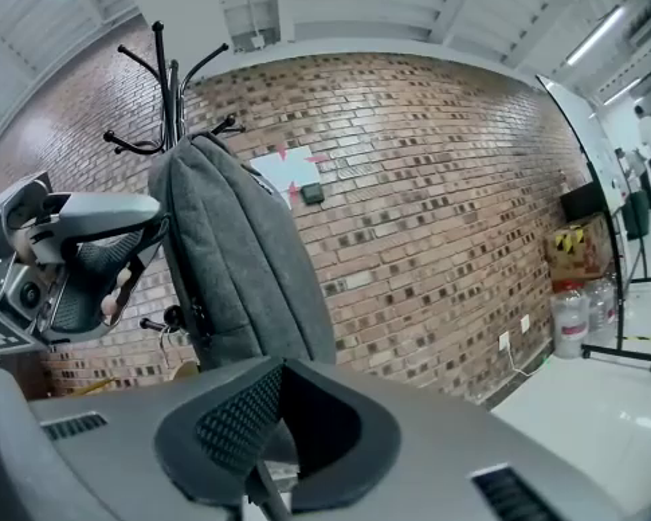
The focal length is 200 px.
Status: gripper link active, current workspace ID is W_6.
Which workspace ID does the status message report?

W_6

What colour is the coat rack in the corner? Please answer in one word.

Black

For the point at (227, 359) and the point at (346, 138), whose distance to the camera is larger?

the point at (346, 138)

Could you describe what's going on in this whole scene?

A robot is in an indoor room with a brick wall and a white ceiling, and a grey backpack hangs from a coat stand in front of it. A robotic arm or gripper reaches in from the left. On the right there are a cardboard box, large clear plastic bottles and a board on a dark frame.

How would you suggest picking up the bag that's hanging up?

Support its weight from below and lift its top strap clear of the hook before pulling it away.

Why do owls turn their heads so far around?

Their eyes are fixed in their sockets, so they turn their heads to look around.

